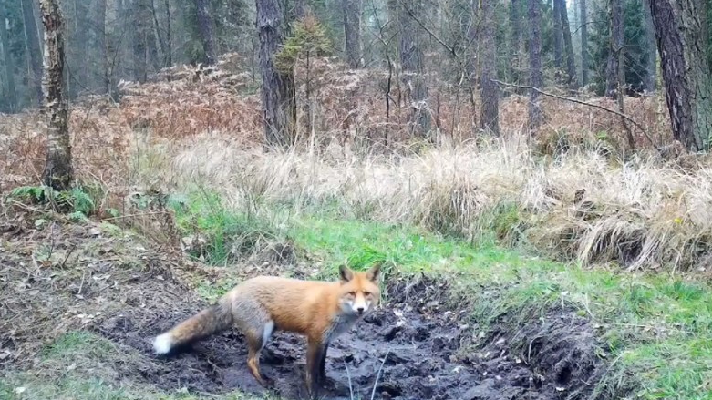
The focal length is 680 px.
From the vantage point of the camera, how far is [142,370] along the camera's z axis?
15.6 feet

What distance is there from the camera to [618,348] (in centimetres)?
482

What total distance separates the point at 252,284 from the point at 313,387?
0.93 meters

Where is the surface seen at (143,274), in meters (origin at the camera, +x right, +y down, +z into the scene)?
(-1.95, 0.69, 6.29)

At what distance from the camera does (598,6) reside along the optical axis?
110 ft

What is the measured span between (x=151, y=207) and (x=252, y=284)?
7.88ft

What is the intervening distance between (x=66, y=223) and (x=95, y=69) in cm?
3106

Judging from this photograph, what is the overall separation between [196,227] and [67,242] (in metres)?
1.60

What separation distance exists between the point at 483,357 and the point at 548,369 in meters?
0.65

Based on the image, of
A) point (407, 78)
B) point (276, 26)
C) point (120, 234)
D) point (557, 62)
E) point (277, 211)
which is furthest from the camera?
point (557, 62)

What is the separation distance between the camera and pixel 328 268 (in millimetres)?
7216

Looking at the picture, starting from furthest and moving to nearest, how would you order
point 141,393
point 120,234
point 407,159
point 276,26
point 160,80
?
point 160,80 > point 276,26 > point 407,159 > point 120,234 > point 141,393

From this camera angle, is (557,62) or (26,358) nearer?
(26,358)

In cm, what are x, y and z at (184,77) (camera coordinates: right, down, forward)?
(-426, -303, 1697)

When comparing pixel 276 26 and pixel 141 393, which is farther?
pixel 276 26

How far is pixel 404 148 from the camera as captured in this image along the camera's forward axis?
11345 millimetres

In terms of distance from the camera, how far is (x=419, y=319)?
6.47 meters

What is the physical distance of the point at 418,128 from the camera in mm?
12651

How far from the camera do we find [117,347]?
4.93 metres

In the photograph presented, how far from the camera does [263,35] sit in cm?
1201

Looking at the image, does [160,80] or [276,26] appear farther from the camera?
[160,80]

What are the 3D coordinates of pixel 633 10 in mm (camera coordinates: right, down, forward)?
(12192, -8342, 30145)

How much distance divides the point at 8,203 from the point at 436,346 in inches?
176
